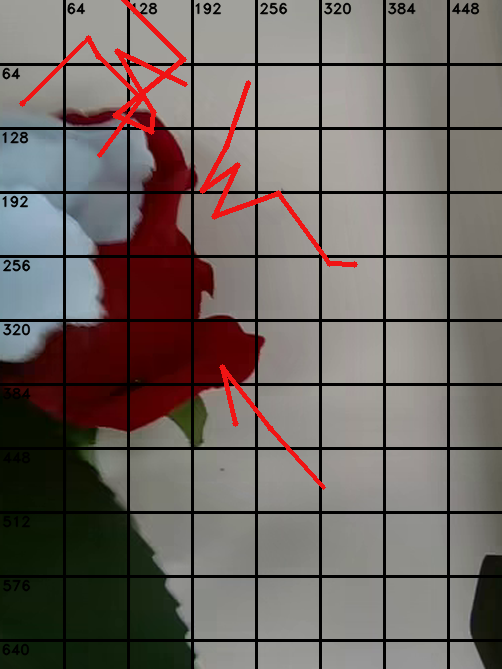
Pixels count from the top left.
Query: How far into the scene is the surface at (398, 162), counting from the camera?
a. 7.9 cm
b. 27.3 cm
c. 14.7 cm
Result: c
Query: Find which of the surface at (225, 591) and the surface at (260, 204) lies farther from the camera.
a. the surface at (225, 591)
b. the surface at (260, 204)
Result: a
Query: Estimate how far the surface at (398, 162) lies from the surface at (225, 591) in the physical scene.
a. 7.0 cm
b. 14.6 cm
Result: b
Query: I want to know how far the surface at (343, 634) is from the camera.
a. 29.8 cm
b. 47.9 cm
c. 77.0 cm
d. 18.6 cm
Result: d
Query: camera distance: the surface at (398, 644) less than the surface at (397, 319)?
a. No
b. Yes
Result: a
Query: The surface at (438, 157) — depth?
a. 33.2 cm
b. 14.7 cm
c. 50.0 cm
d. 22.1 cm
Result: b
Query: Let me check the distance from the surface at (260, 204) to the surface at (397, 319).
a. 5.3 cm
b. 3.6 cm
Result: a
